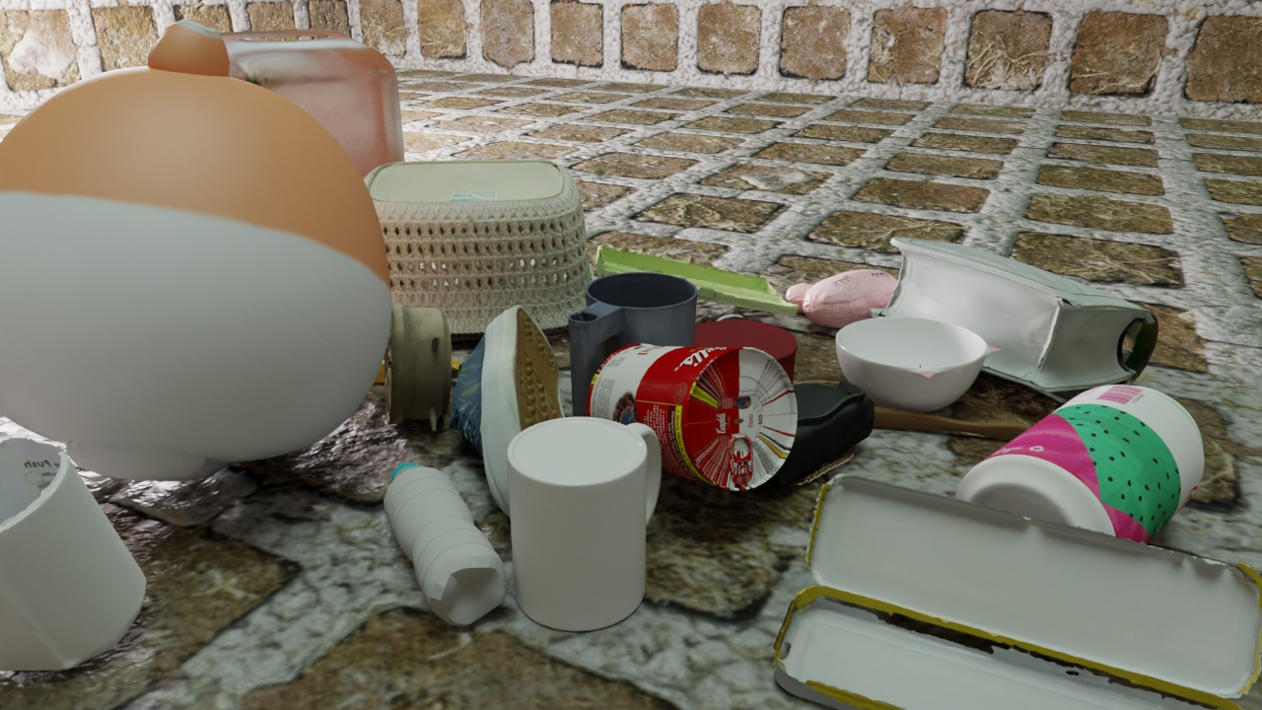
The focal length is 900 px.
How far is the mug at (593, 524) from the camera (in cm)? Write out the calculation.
Opposite edges: (583, 417), (583, 632)
True size ~ 12.1 cm
Size in the image = 632 - 417 = 215 px
Depth = focal length * true size / size in the image = 900 * 12.1 / 215 = 50.7 cm
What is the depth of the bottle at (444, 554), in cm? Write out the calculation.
Opposite edges: (394, 470), (485, 614)
True size ~ 9.9 cm
Size in the image = sqrt((485 - 394)**2 + (614 - 470)**2) = 170 px
Depth = focal length * true size / size in the image = 900 * 9.9 / 170 = 52.4 cm
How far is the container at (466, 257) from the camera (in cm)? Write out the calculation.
Opposite edges: (384, 241), (587, 241)
True size ~ 19.6 cm
Size in the image = 587 - 384 = 203 px
Depth = focal length * true size / size in the image = 900 * 19.6 / 203 = 86.9 cm
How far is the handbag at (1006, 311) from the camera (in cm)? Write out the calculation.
Opposite edges: (891, 240), (1156, 340)
True size ~ 24.7 cm
Size in the image = sqrt((1156 - 891)**2 + (340 - 240)**2) = 283 px
Depth = focal length * true size / size in the image = 900 * 24.7 / 283 = 78.6 cm
